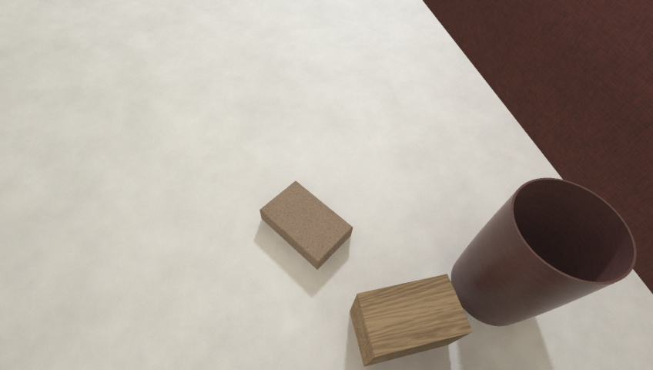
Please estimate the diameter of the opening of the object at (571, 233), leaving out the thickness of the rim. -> 0.08 m
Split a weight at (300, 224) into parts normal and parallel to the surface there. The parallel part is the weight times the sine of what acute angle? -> 0 degrees
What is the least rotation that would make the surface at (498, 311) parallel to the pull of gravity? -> 2 degrees
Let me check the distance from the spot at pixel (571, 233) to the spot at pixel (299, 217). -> 0.24 m
